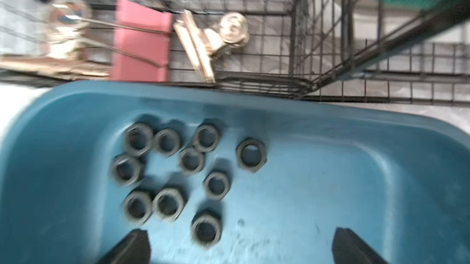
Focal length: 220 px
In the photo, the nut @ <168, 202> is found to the left of the gripper.
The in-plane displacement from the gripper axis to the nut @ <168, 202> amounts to 6 cm to the left and 4 cm down.
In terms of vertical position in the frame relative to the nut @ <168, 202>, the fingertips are further down.
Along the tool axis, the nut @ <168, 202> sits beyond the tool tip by 5 cm.
